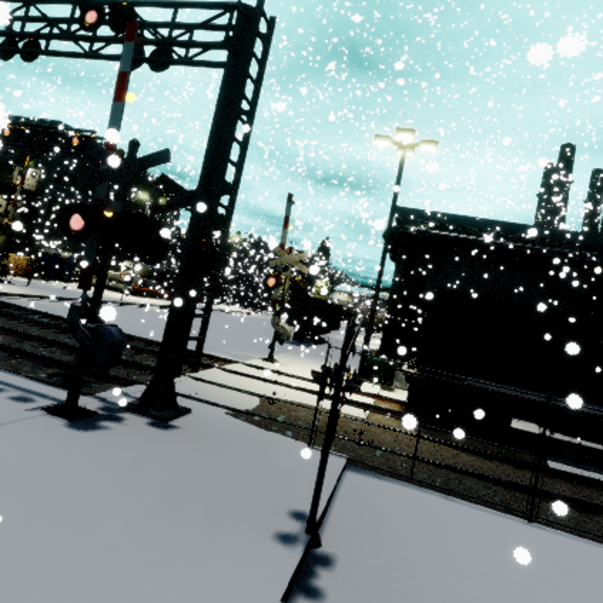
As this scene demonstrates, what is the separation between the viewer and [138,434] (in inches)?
318

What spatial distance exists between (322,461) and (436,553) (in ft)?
7.62

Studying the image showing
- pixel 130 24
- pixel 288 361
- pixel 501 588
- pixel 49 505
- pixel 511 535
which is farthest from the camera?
pixel 288 361

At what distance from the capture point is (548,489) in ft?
33.3

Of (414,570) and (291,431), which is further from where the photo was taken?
(291,431)

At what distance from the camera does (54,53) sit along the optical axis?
11161 mm

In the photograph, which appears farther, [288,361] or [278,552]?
[288,361]

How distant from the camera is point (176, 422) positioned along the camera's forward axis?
9163 mm

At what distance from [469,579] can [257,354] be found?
1810 centimetres

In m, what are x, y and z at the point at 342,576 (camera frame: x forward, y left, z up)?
(6.04, -0.51, -3.41)

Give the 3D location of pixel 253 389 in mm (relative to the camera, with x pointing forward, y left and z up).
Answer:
(13701, 1443, -2542)

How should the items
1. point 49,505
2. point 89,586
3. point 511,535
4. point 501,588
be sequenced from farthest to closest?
1. point 511,535
2. point 501,588
3. point 49,505
4. point 89,586

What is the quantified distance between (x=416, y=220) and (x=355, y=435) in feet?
75.4

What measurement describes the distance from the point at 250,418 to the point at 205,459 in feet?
9.45

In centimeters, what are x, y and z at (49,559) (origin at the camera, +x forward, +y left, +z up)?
(439, 234, -236)

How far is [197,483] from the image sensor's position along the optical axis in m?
6.65

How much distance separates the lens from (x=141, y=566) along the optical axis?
460 cm

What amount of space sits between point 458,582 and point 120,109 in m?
9.38

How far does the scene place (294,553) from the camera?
17.8 feet

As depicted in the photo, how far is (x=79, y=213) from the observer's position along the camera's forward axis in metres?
7.96

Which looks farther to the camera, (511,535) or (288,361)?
(288,361)

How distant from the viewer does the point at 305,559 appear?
20.5 feet

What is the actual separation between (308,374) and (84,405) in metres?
11.4
